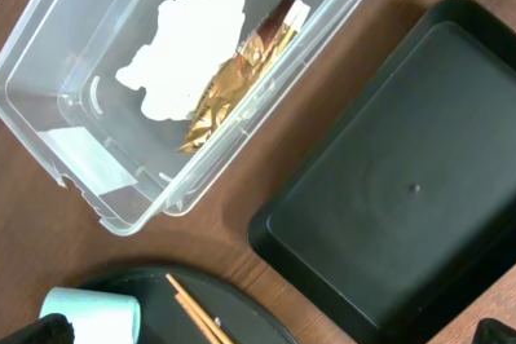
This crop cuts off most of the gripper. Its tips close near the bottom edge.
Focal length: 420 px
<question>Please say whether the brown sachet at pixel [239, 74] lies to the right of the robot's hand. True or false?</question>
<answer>false</answer>
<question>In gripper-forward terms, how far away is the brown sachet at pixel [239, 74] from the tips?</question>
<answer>I'd say 0.309 meters.</answer>
